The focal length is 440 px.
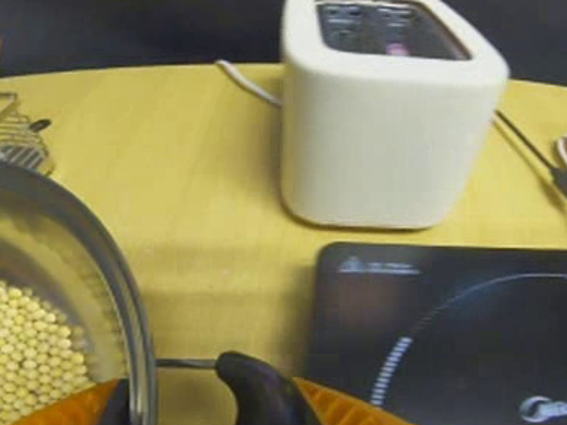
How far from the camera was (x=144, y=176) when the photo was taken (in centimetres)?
37.0

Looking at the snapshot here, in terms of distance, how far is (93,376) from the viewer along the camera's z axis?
16.0 centimetres

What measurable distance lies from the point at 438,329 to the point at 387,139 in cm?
11.8

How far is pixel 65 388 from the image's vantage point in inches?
6.11

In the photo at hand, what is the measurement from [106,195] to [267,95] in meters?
0.21

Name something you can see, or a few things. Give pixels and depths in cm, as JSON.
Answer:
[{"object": "wooden bench", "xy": [202, 190], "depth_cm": 35.5}, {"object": "white toaster", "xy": [390, 109], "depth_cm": 22.1}]

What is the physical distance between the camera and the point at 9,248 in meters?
0.18

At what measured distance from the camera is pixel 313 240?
0.31 meters

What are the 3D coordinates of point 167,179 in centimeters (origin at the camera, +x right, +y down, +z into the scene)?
(-9.8, -3.3, 36.7)

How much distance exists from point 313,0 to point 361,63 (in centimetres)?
12.6

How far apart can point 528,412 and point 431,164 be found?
0.554 ft

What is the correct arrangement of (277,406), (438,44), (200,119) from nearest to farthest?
(277,406)
(438,44)
(200,119)

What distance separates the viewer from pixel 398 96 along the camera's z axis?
0.700 feet

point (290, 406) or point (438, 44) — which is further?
point (438, 44)

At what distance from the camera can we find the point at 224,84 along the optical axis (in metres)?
0.49

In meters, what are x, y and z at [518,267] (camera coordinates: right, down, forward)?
(0.142, 0.033, 0.228)

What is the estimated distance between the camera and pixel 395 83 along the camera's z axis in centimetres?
20.6

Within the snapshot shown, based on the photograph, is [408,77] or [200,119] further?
[200,119]
